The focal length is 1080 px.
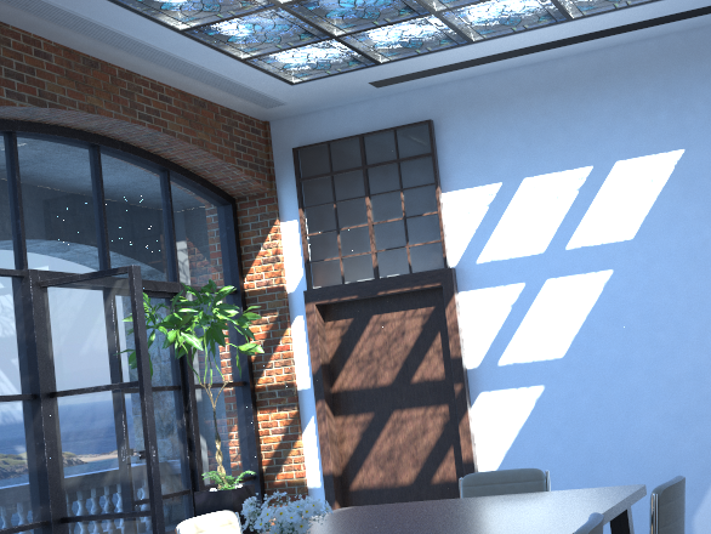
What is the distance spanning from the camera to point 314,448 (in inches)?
372

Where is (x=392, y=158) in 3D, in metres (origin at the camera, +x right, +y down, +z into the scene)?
(0.32, -0.93, 9.26)

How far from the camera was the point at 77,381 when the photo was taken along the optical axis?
731cm

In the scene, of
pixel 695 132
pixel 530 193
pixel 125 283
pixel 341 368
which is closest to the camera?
pixel 125 283

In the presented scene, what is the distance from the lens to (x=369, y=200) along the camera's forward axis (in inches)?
367

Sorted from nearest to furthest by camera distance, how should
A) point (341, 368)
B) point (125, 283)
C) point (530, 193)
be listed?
point (125, 283) < point (530, 193) < point (341, 368)

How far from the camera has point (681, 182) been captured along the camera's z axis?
822 cm

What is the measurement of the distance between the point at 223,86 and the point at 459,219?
217 centimetres

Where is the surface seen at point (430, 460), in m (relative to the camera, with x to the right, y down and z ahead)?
(0.63, 1.64, 9.03)

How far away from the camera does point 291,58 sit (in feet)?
27.0

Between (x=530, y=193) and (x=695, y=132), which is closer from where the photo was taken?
(x=695, y=132)

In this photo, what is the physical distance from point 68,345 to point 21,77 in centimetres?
175

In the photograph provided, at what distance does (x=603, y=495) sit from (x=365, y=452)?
426cm

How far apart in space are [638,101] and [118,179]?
4106mm

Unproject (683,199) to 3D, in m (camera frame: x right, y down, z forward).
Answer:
(2.55, -0.53, 8.21)

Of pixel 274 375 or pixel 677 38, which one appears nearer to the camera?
pixel 677 38

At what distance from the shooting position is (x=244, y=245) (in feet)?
32.2

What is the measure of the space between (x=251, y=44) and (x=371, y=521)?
152 inches

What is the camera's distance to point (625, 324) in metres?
8.33

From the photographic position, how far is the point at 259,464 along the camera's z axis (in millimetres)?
9547

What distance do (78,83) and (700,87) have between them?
4.58 metres

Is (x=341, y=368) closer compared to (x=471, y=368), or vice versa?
(x=471, y=368)

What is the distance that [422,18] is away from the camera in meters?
7.59
